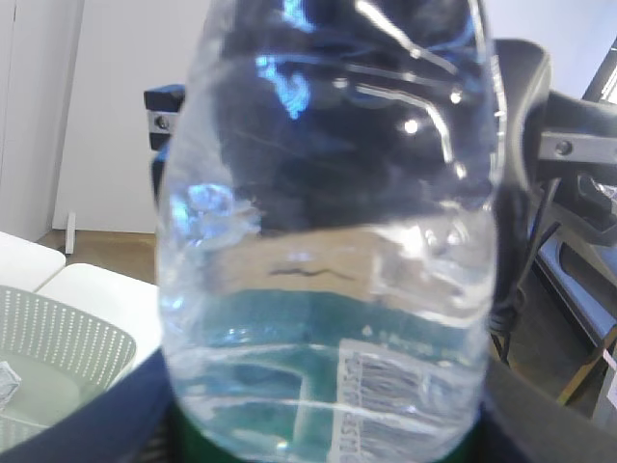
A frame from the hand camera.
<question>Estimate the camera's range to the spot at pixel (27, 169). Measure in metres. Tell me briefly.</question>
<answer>From where the picture was taken, the spot at pixel (27, 169) is about 1.81 meters away.</answer>
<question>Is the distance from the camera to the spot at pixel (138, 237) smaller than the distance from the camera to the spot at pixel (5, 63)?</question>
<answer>no</answer>
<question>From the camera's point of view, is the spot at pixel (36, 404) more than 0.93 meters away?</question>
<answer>no</answer>
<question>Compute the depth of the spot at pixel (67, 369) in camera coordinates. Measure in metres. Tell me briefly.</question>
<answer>The depth of the spot at pixel (67, 369) is 0.60 meters.</answer>
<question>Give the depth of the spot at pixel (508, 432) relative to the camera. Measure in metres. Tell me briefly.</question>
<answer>In this image, the depth of the spot at pixel (508, 432) is roughly 0.07 meters.</answer>
